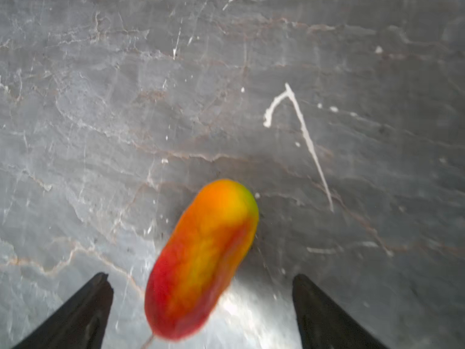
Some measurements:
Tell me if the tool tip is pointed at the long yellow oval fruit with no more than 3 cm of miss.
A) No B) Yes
B
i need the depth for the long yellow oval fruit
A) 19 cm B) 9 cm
B
